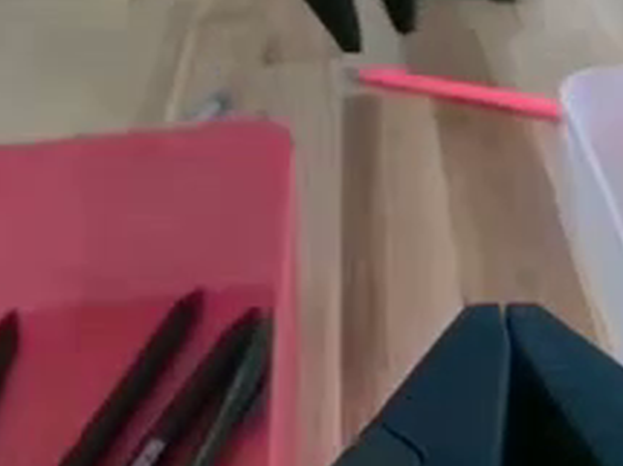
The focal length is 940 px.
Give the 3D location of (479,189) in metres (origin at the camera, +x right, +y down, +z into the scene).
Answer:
(0.072, -0.019, 0.391)

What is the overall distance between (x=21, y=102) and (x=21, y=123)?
22 mm

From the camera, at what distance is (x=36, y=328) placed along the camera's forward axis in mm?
354

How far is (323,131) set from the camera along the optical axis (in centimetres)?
44.2

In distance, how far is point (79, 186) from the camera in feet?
1.09

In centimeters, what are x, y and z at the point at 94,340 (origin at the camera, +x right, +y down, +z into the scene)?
(-7.5, 3.7, 34.5)

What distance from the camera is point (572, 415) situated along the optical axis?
0.07m

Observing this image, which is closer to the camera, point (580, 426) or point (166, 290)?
point (580, 426)

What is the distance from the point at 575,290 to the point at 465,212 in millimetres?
64

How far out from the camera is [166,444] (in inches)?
11.61

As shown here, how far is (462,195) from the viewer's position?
389 millimetres

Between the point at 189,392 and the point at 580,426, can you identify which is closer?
the point at 580,426

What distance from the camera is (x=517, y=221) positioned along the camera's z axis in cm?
36.9

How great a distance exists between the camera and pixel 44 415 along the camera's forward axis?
1.053 ft

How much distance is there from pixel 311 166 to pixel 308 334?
10.7 cm

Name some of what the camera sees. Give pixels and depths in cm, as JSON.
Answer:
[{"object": "red bin dark pens", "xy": [105, 418], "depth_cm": 30.6}]

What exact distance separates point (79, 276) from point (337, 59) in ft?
0.67

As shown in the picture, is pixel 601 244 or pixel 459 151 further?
pixel 459 151
